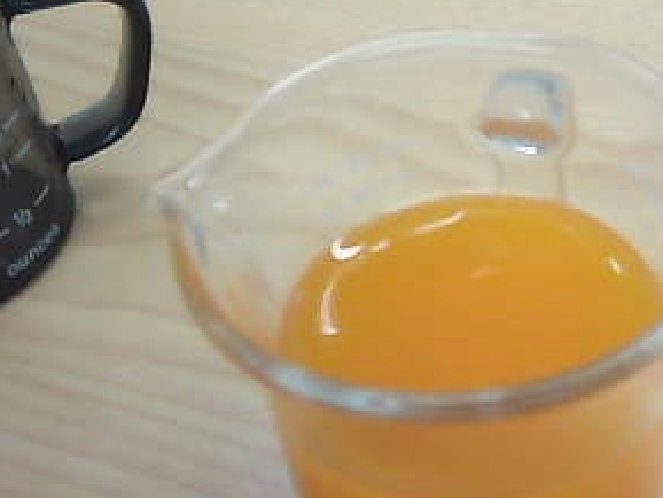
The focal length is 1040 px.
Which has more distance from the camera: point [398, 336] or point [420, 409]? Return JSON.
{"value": "point [398, 336]"}
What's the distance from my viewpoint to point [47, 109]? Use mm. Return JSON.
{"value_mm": 241}
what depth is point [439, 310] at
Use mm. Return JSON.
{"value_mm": 120}
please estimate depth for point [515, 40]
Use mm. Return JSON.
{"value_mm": 235}
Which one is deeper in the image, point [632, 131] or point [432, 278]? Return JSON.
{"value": "point [632, 131]"}
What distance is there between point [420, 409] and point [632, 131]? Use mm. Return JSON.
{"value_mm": 132}
